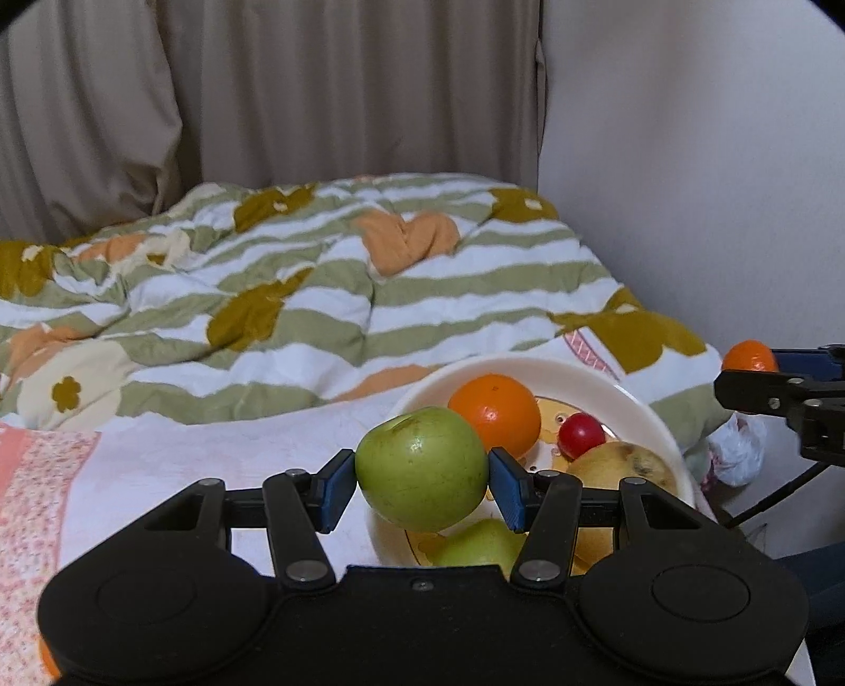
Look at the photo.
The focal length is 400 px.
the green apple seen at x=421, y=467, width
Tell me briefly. The width of the green apple seen at x=421, y=467 is 46 mm.
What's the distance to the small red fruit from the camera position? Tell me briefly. The small red fruit appears at a camera distance of 232 mm.
